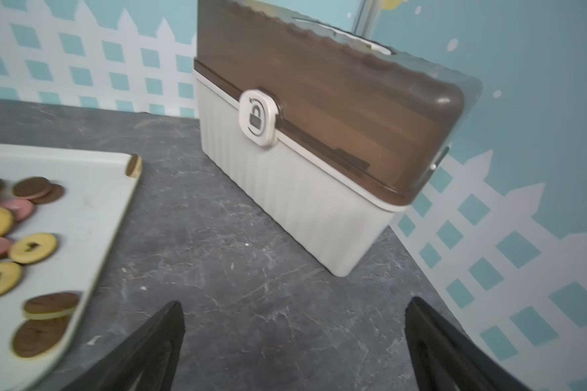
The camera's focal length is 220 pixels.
What's the depth of the tray at x=83, y=218 in this frame? 10.0 inches from the camera.
Does the tray at x=83, y=218 appear on the left or right relative to the tool tip? For the tray at x=83, y=218, it's left.
